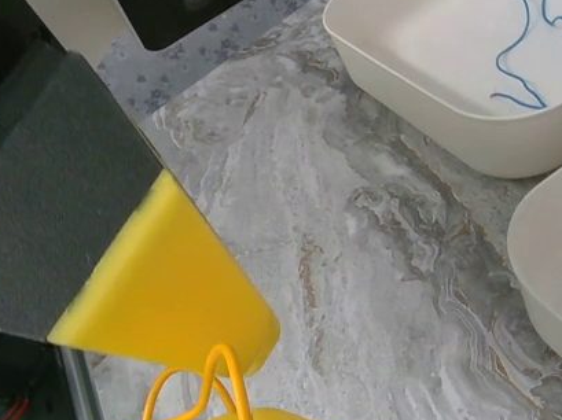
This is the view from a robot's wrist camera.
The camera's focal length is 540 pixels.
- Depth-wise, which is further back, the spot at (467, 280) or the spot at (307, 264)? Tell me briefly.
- The spot at (307, 264), by depth.
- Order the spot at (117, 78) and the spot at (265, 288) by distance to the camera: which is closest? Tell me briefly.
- Going with the spot at (265, 288).
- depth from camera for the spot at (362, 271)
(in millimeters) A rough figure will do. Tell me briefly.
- Around 408 mm.
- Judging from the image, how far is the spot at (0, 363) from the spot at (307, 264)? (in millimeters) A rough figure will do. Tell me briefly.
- Straight line: 263 mm.
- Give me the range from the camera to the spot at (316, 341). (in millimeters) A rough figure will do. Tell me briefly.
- Around 386 mm.
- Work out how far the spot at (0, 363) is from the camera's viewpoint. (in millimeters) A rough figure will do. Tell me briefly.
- 418 mm, roughly.
